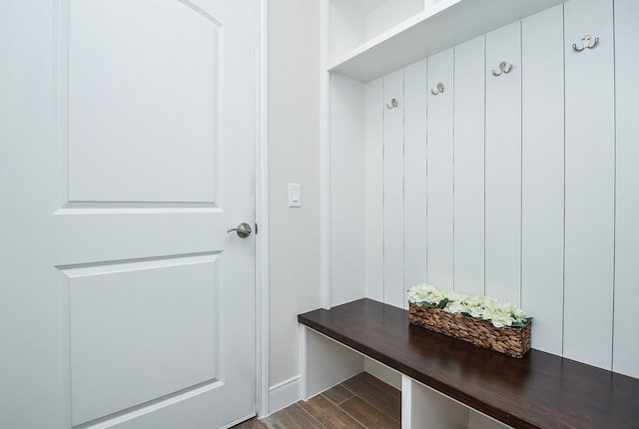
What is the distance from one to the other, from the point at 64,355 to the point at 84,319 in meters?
0.12

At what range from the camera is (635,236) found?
1.00 metres

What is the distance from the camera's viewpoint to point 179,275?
1.24 meters

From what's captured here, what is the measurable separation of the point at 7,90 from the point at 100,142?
0.83 feet

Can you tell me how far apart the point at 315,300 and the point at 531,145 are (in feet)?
4.02

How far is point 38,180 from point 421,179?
1.53 metres

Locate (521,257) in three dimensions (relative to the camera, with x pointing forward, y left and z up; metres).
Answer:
(1.25, -0.81, -0.17)

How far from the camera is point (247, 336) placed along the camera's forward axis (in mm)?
1416

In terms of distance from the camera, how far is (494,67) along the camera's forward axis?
4.31 feet

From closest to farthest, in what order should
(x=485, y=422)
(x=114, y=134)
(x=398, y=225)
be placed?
(x=114, y=134) → (x=485, y=422) → (x=398, y=225)

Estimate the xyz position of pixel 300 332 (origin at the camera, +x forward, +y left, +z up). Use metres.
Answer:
(1.62, 0.10, -0.62)

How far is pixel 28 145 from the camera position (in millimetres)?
950

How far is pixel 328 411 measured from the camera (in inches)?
59.3

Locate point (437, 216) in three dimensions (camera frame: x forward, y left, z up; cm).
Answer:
(153, -58, -1)

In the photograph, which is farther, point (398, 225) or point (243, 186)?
point (398, 225)

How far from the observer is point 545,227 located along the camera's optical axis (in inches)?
46.7

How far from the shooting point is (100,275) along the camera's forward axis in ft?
3.51

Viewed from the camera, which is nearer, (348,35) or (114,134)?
(114,134)

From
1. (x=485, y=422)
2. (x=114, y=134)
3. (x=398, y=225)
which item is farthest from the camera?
(x=398, y=225)

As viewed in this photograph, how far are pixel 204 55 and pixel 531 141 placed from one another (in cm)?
135

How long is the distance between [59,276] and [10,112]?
52cm

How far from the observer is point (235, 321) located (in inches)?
54.2

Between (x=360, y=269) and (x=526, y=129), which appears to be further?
(x=360, y=269)
